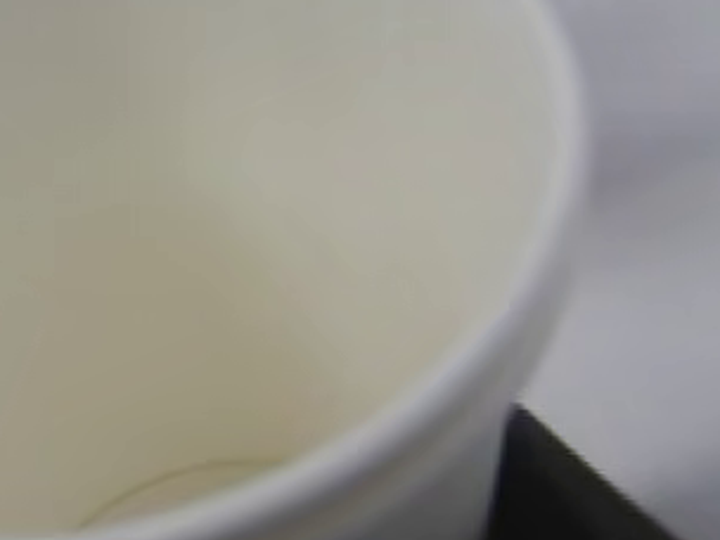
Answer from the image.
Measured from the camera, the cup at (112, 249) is 13 cm away.
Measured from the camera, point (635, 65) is 31 cm away.
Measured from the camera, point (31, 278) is 13 cm away.
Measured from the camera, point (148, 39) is 12 cm away.
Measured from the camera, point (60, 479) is 15 cm away.
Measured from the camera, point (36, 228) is 13 cm away.
